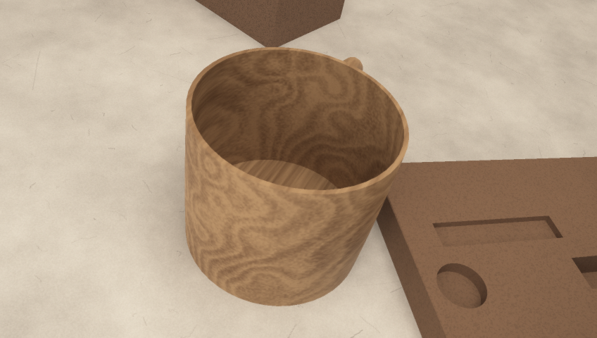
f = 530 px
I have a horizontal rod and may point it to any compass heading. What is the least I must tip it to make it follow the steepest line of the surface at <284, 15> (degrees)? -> 90°
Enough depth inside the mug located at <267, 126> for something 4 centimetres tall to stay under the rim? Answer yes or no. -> yes
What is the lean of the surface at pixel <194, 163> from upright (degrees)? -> 0°
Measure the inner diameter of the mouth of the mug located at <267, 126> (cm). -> 9 centimetres
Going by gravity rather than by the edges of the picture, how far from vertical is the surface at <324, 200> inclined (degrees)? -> 0°
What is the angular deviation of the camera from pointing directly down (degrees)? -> 46°
